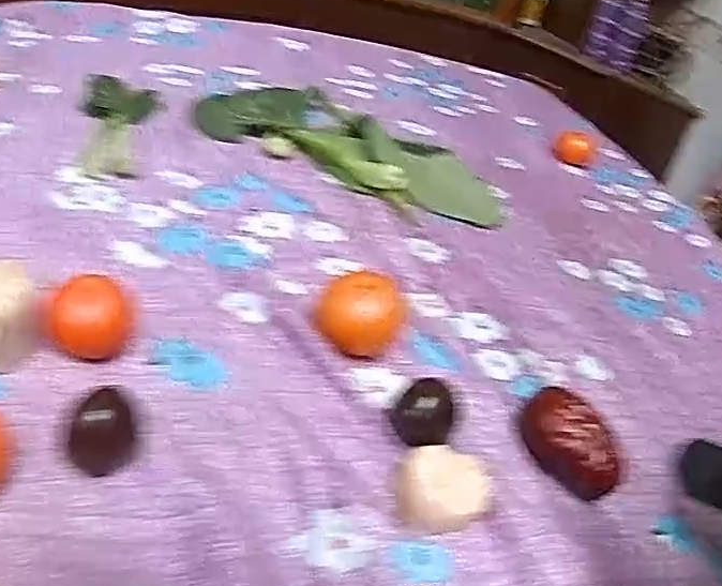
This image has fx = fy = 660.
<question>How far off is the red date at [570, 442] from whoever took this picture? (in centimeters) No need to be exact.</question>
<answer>24 cm</answer>
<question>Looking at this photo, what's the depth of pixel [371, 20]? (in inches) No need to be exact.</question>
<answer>55 in</answer>
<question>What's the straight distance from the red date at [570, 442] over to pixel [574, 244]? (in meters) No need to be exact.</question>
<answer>0.24 m</answer>
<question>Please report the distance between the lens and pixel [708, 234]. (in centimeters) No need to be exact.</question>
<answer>58 cm</answer>
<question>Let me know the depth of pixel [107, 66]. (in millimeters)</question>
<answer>496 mm</answer>
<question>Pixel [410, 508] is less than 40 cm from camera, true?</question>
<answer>Yes</answer>
